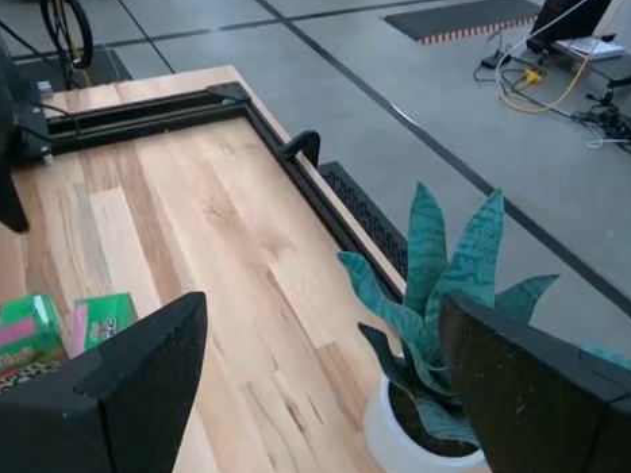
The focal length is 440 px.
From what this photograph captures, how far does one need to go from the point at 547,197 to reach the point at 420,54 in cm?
138.6

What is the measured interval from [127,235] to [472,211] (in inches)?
64.70

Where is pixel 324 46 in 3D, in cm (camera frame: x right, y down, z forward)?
(5.6, -123.5, 284.0)

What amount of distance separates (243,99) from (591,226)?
1.768 m

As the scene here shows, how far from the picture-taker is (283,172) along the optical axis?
25.21 inches

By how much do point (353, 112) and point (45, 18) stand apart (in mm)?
1470

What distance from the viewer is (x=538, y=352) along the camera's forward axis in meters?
0.075

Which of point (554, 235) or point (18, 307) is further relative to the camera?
point (554, 235)

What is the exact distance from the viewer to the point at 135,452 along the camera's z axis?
6.9cm

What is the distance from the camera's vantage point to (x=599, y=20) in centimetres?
282.2

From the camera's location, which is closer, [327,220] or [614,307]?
[327,220]

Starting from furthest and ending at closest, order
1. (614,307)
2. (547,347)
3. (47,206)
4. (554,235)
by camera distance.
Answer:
(554,235), (614,307), (47,206), (547,347)

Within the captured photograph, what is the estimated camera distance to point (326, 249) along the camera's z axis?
548mm

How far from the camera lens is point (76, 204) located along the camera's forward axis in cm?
54.9

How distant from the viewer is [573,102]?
105.02 inches

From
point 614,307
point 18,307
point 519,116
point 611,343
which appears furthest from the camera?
point 519,116

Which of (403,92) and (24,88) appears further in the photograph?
(403,92)

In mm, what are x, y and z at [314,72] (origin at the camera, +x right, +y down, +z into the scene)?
(-13, -977, 2597)

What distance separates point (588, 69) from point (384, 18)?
4.597ft

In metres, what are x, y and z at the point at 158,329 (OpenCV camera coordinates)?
(-0.030, 0.018, 0.081)

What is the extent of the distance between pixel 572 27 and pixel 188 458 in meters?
3.325

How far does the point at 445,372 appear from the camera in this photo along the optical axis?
11.84 inches

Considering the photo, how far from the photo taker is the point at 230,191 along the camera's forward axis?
60.1cm
